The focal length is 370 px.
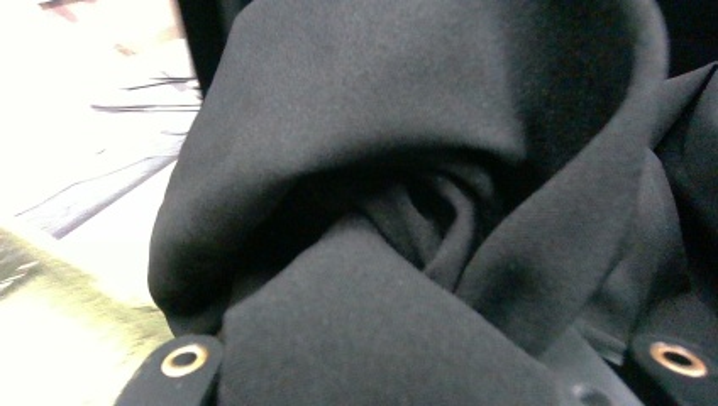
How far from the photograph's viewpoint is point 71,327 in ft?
1.248

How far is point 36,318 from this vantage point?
0.383m

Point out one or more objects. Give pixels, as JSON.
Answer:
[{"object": "black cloth", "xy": [424, 210]}]

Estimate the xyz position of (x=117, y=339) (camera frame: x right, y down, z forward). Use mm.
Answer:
(-248, 142, 376)

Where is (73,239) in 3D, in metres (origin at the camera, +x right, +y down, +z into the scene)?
(-0.357, 0.047, 0.458)

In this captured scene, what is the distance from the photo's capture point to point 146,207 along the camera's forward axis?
50.8 cm

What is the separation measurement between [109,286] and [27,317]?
0.248 feet

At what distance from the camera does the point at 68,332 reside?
1.235 feet

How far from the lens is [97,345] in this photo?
36.9 cm

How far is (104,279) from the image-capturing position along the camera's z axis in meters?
0.421

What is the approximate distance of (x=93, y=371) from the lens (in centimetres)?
35.3

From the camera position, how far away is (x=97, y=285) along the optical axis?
0.416 meters

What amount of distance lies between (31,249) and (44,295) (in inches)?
2.92
